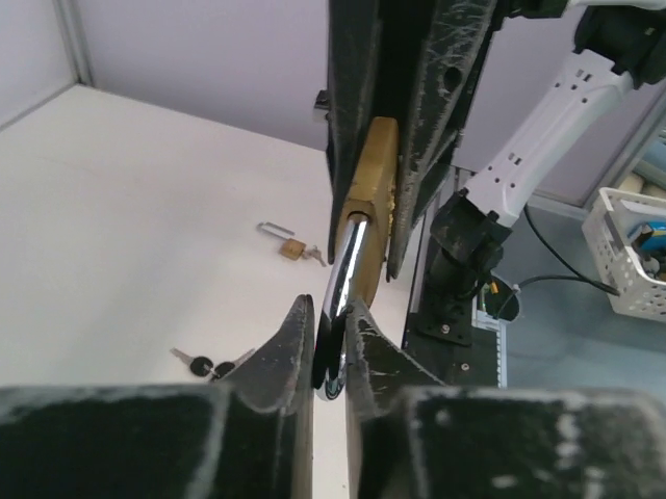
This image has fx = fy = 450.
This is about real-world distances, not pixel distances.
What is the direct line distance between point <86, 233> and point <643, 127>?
approx 84.7 cm
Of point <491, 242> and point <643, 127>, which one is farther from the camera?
Point <643, 127> is the more distant one.
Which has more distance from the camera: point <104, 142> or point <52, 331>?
Looks like point <104, 142>.
